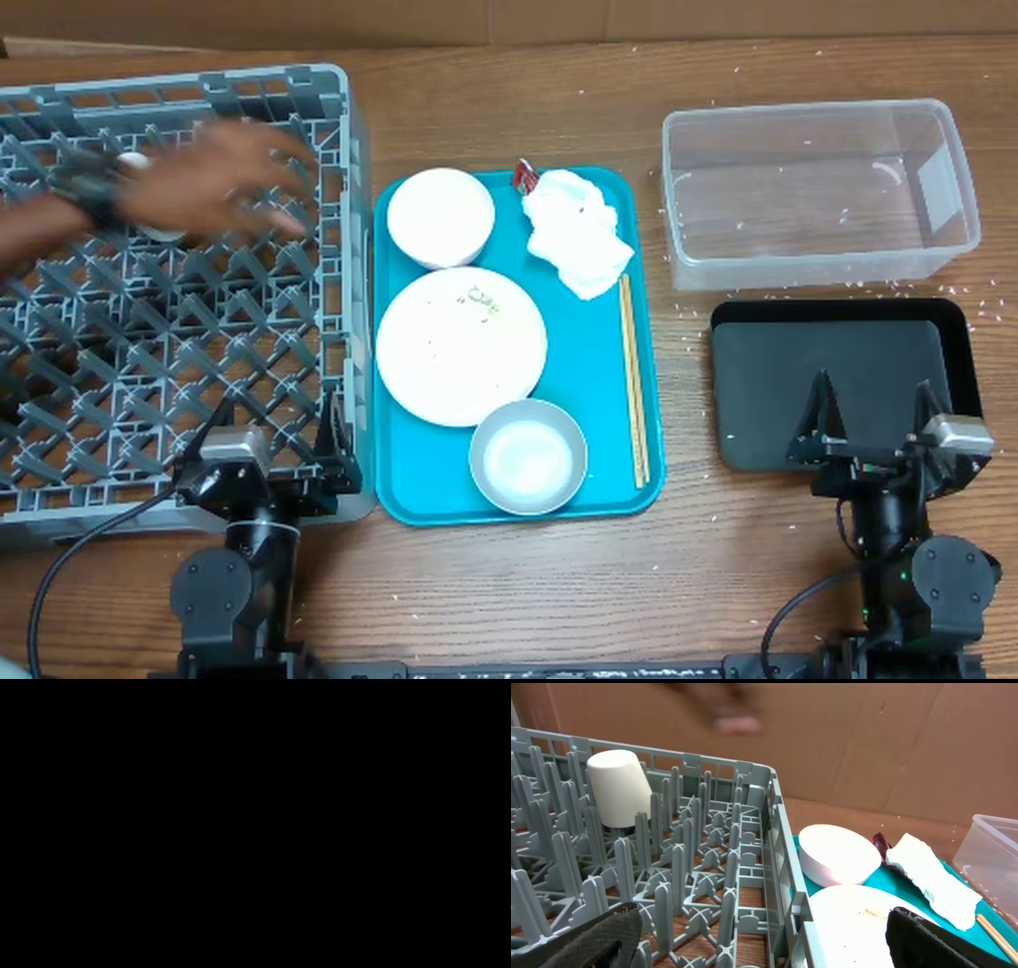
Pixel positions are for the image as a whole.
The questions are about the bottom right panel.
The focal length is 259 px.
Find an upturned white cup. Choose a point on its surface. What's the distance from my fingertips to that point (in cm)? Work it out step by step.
Where the fingertips would meet: at (762, 917), depth ~ 9.5 cm
Upturned white cup: at (618, 787), depth ~ 31.8 cm
Ahead = object depth - fingertip depth = 31.8 - 9.5 = 22.3 cm
Right of the fingertips ~ -18.1 cm
Down from the fingertips ~ -8.2 cm
Distance = sqrt(ahead**2 + right**2 + down**2) = sqrt(22.3**2 + (-18.1)**2 + (-8.2)**2) = 29.9 cm
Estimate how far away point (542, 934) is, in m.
0.21
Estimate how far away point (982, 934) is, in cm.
33.7
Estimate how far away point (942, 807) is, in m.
0.64
